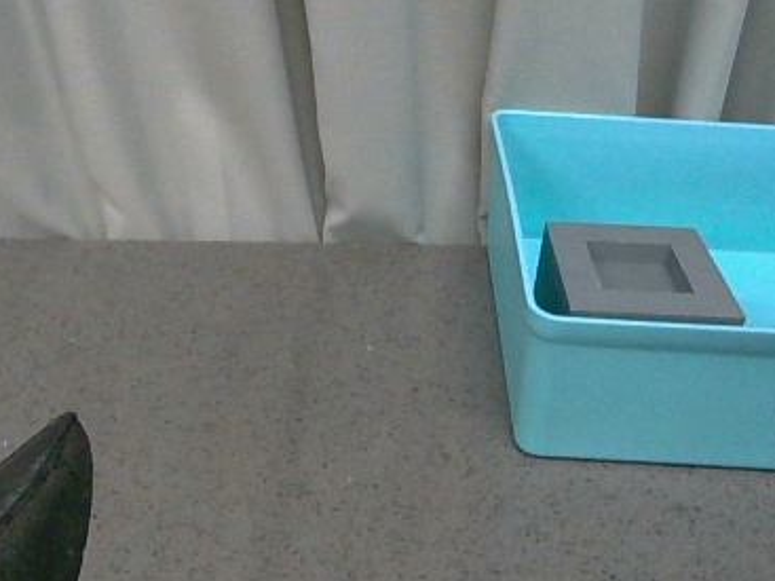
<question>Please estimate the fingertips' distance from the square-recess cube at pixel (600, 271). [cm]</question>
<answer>40.2 centimetres</answer>
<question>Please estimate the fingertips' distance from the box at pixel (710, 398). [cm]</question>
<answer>36.1 centimetres</answer>
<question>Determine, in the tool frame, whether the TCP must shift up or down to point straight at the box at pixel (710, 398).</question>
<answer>down</answer>
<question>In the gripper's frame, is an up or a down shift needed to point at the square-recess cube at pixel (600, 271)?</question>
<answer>down</answer>
